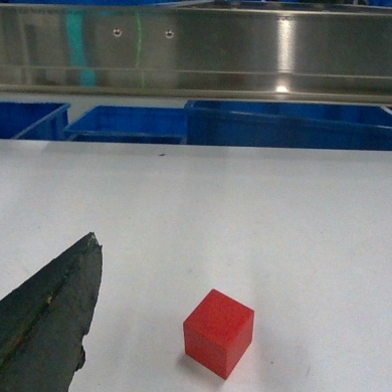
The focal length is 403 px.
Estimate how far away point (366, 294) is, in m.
0.327
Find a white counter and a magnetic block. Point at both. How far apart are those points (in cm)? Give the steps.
White counter: at (323, 211), depth ≈ 42.0 cm
Magnetic block: at (218, 334), depth ≈ 25.3 cm
Gap in the image plane ≈ 11.8 cm
Depth gap = 42.0 - 25.3 = 16.7 cm
Distance = √(gap in the image plane² + depth gap²) = √(11.8² + 16.7²) = 20.4 cm
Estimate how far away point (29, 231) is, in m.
0.386
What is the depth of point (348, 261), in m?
0.358
